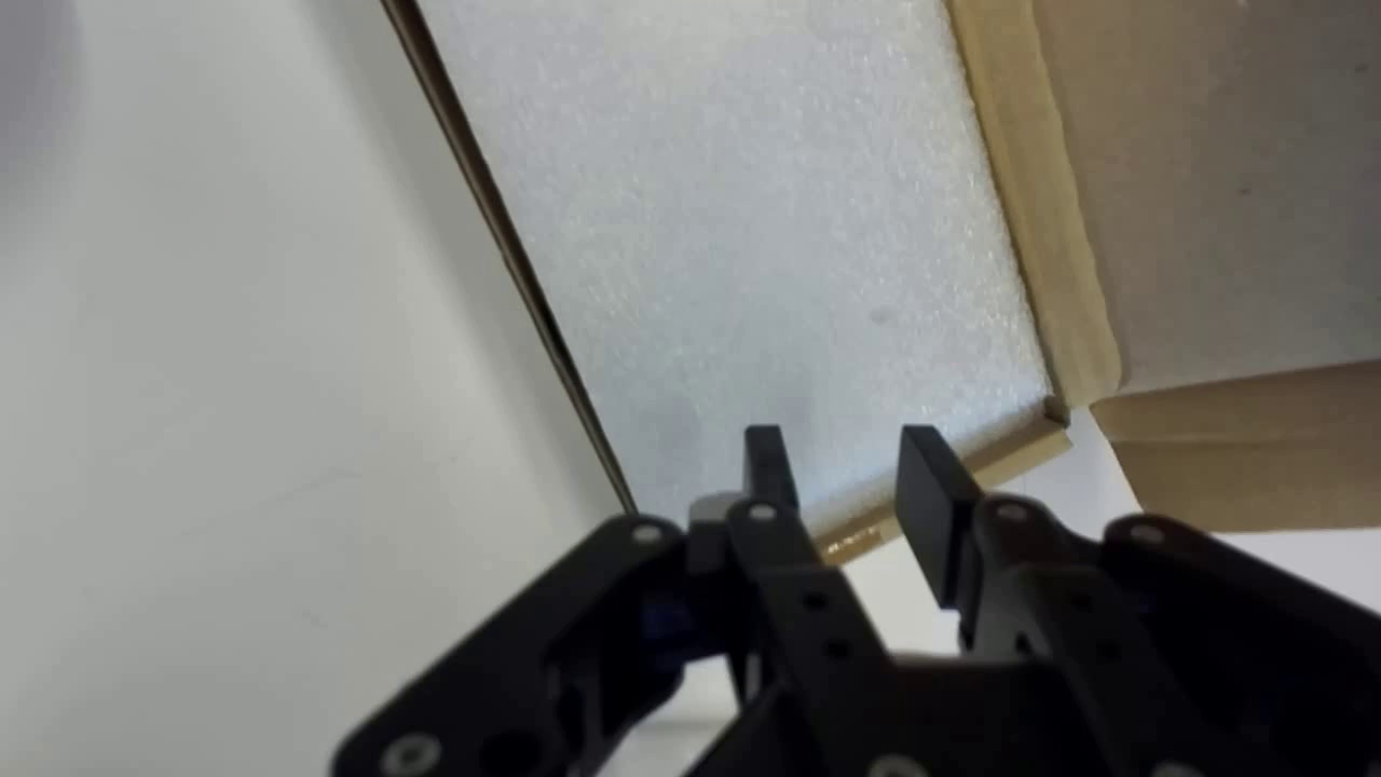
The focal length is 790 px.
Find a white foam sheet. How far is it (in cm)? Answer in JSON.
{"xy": [730, 141], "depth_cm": 21.5}
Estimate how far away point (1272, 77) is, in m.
0.186
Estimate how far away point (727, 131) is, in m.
0.214
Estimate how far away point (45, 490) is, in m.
0.206
